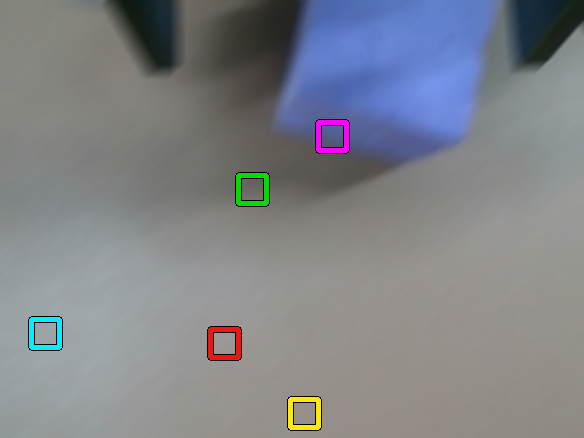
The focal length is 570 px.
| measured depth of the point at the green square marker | 9.2 inches. |
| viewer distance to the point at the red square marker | 9.1 inches. |
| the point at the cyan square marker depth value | 8.7 inches. |
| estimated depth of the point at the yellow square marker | 9.2 inches. |
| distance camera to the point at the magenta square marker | 8.9 inches. |
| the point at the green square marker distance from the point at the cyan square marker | 3.9 inches. |
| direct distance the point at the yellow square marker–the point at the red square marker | 1.8 inches. |
